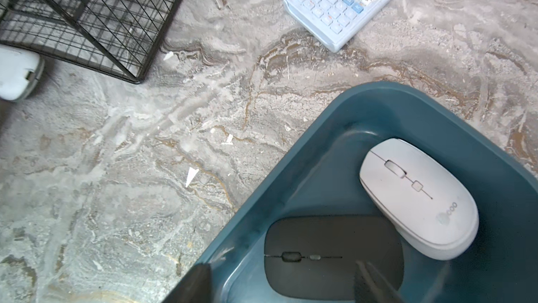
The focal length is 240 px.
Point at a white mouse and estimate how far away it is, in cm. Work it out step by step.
Position in the image: (418, 198)
Edge pixels: (394, 225), (446, 169)
Span in pixels = √((446 - 394)² + (225 - 169)²) = 76 px
Physical span ≈ 6.1 cm
Depth = focal length · physical span / span in pixels = 240 · 6.1 / 76 = 19.3 cm
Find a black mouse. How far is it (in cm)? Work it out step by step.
Position in the image: (325, 253)
Edge pixels: (264, 257), (403, 257)
Span in pixels = 403 - 264 = 139 px
Physical span ≈ 11.1 cm
Depth = focal length · physical span / span in pixels = 240 · 11.1 / 139 = 19.2 cm
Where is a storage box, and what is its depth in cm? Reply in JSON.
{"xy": [517, 166], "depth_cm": 15.3}
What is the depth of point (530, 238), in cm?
15.6
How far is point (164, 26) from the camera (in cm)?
27.1
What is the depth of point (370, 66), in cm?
24.9
